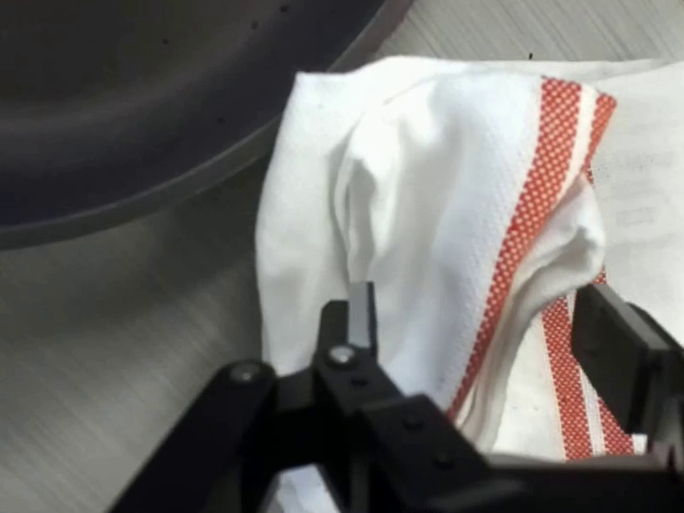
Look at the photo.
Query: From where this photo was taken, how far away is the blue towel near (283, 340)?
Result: I can't tell, because I don't see any blue towel.
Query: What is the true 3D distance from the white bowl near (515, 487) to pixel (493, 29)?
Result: No white bowl in view, so I can't say.
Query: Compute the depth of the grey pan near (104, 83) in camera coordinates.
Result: 0.215 meters.
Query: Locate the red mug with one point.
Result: I can't tell, because I don't see any red mug.
